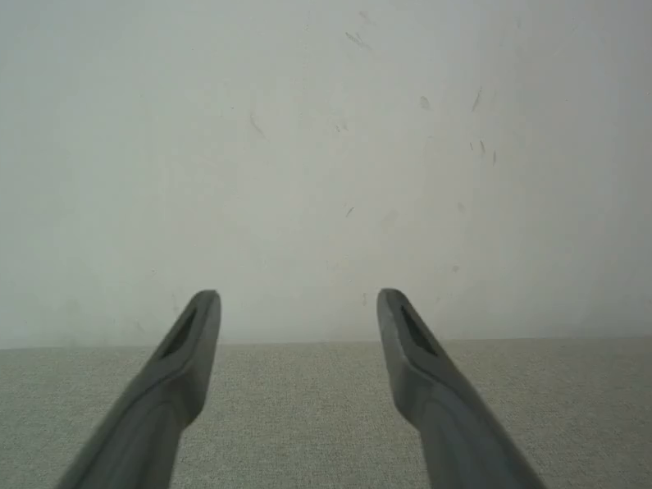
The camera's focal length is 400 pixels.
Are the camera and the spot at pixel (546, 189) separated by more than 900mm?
nope
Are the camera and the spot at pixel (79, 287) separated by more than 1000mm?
nope
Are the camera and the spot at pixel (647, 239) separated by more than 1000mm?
nope
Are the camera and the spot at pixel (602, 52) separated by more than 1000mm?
nope
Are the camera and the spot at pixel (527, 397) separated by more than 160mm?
yep
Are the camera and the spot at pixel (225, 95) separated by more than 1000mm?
nope
